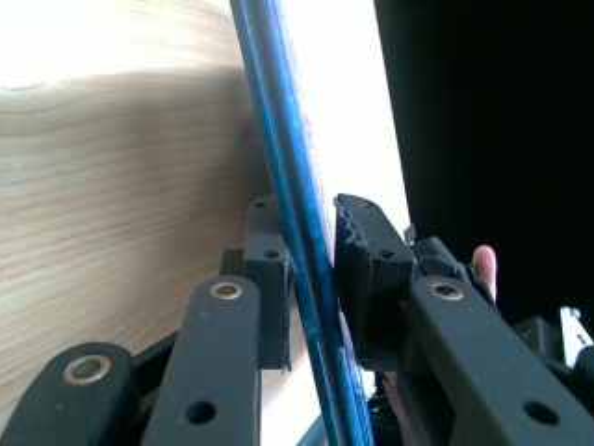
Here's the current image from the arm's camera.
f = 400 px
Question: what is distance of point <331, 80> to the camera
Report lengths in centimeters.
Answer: 41.9cm

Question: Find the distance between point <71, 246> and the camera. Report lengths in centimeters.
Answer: 17.1cm

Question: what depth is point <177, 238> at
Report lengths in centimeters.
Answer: 22.3cm

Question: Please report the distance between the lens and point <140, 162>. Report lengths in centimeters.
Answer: 20.6cm

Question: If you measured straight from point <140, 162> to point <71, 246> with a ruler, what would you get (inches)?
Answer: 2.3in

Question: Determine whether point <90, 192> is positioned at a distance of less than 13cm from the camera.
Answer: nope

